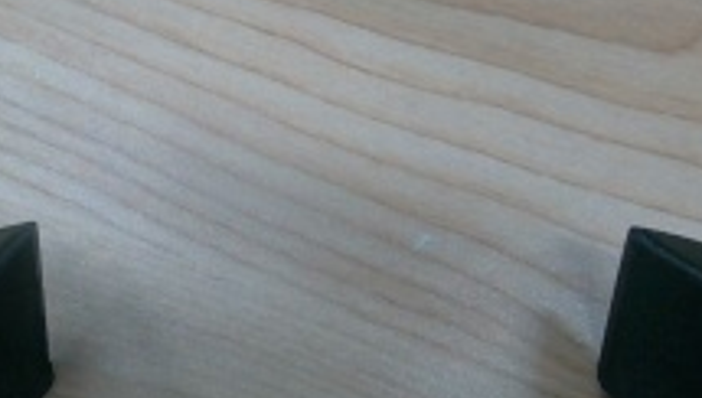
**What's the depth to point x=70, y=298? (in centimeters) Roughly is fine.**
Point x=70, y=298 sits about 10 centimeters away.

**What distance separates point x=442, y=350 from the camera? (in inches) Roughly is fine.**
It's about 4 inches away.

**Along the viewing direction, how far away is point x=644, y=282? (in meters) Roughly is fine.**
Somewhere near 0.09 meters.

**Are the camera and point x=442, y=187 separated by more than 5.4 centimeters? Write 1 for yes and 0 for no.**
1

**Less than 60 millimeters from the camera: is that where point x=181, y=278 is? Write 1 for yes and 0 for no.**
0

